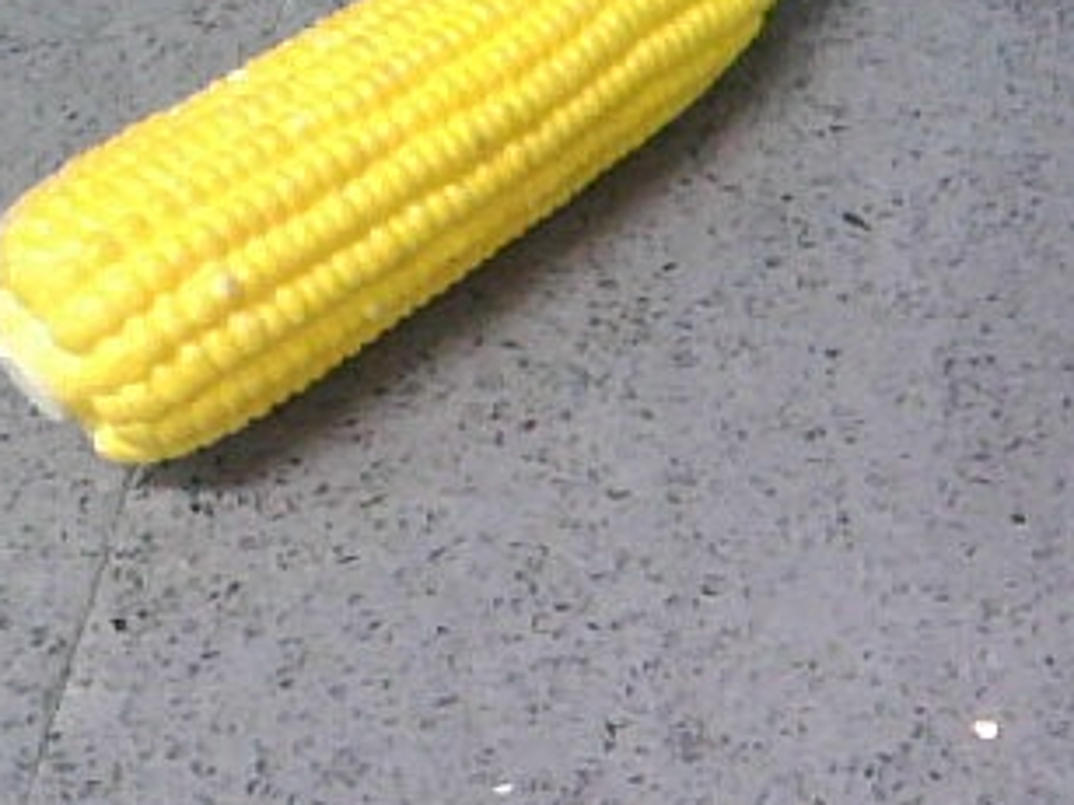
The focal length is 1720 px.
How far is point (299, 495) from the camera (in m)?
0.30
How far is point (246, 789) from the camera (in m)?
0.27
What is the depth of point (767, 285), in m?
0.33
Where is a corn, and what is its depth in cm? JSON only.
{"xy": [222, 253], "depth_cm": 27.3}
